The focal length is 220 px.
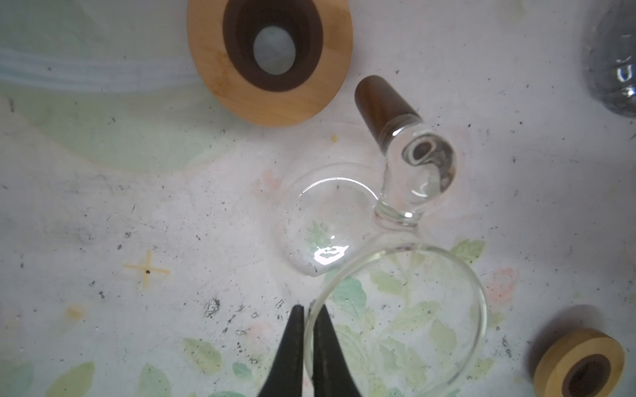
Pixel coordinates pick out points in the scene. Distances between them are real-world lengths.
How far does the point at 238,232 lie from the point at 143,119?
10.2cm

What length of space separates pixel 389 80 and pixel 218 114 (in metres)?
0.133

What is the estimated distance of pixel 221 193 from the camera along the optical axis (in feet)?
0.574

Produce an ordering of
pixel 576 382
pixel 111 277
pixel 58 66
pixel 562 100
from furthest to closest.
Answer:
pixel 576 382, pixel 562 100, pixel 111 277, pixel 58 66

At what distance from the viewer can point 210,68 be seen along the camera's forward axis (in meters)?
0.135

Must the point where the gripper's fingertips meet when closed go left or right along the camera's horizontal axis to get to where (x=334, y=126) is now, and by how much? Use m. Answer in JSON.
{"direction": "right", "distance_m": 0.020}

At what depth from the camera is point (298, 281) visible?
200mm

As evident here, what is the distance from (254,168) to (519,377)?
377 millimetres

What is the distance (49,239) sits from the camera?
164 mm

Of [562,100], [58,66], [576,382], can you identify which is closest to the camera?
[58,66]

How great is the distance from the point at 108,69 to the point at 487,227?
0.333 metres

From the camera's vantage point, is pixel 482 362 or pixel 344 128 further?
pixel 482 362

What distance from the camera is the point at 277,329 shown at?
0.205 metres

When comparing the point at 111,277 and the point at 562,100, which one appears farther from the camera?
the point at 562,100

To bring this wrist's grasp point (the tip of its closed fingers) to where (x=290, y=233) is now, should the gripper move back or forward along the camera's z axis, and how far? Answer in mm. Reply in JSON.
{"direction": "forward", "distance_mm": 95}

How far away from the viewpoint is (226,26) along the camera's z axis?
0.132 meters

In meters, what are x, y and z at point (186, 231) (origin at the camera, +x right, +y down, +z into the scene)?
(-0.098, 0.030, 0.177)

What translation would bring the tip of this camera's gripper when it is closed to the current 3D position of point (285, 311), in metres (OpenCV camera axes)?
(-0.022, 0.051, 0.109)

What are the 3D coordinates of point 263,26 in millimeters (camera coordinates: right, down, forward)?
(-31, -104, 151)

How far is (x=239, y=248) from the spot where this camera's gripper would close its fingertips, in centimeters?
10.8

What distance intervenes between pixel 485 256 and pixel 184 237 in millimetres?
280

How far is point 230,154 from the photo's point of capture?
6.72 inches

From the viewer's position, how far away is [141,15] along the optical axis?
14.7cm

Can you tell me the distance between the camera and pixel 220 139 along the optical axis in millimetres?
168

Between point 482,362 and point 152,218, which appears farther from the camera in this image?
point 482,362

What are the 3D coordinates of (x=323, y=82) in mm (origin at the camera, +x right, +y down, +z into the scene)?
(9, -66, 145)

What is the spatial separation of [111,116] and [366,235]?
21.1 centimetres
